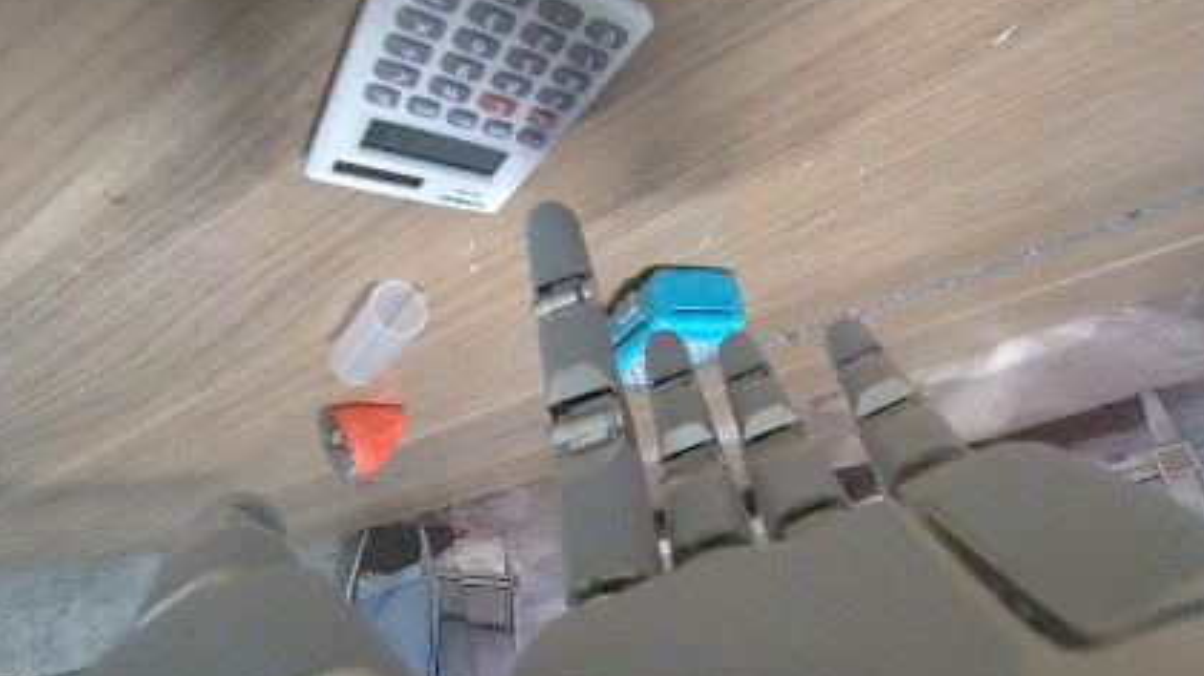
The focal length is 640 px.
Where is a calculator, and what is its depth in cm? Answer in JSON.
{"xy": [494, 35], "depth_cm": 14.1}
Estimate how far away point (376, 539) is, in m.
1.030
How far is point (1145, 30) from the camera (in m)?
0.195
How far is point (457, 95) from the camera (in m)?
0.156
